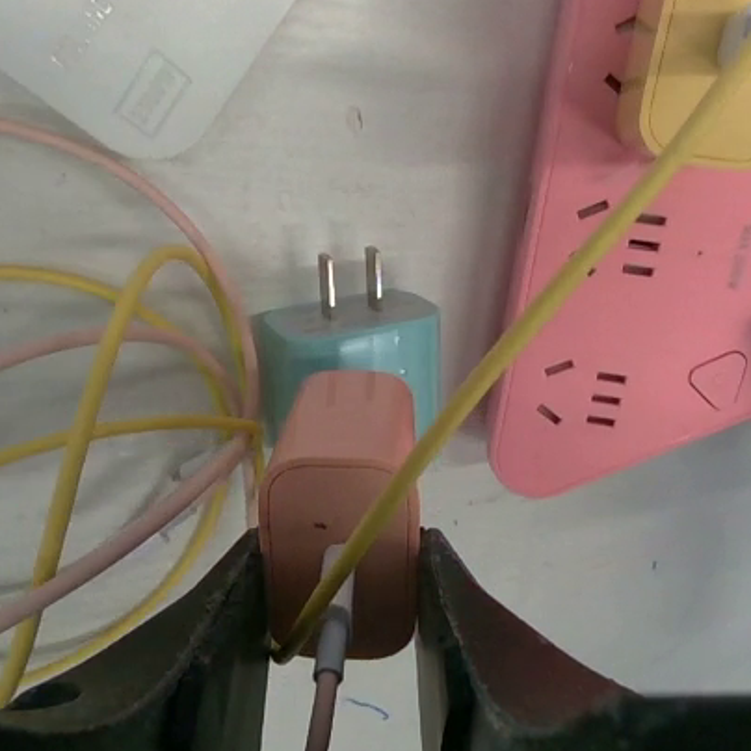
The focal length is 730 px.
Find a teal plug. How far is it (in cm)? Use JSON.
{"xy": [348, 346], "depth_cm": 17.0}
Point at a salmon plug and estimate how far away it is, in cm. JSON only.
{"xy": [339, 502], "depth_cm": 12.2}
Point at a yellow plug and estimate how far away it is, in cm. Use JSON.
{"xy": [729, 58], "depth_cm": 12.1}
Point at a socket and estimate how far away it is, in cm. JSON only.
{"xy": [711, 281], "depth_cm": 18.0}
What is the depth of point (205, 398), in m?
0.19
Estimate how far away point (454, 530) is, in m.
0.24
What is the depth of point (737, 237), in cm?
17.5
